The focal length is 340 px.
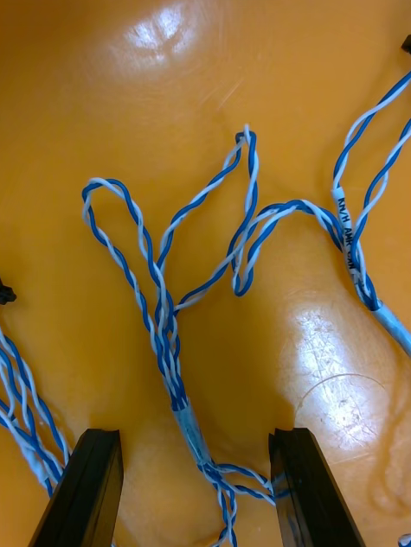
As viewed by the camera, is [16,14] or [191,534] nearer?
[16,14]

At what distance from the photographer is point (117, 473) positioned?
0.094m

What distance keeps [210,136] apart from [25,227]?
5.3 cm

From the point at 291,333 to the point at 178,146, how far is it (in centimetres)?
6.0

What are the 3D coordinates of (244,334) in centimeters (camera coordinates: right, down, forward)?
(1.1, 1.7, 9.8)

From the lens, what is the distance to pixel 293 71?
85 mm

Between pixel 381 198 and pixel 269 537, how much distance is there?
114 millimetres

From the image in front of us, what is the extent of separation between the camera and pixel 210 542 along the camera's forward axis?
0.112 m

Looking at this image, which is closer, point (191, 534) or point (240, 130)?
point (240, 130)

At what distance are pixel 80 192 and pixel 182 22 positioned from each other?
0.158 feet

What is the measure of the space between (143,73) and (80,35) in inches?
0.66

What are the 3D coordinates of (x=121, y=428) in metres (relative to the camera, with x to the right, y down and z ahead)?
(-0.025, 0.046, 0.101)

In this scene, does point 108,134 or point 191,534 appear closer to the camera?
point 108,134

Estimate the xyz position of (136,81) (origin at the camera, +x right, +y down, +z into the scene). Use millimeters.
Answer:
(-17, -47, 83)

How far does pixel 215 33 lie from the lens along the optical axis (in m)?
0.082

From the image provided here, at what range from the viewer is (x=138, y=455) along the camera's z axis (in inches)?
4.05

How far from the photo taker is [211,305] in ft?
0.311

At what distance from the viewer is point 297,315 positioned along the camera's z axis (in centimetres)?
9.7

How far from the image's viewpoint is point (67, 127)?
84mm

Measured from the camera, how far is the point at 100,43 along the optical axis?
3.18 inches

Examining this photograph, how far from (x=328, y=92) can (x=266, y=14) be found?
0.024 m
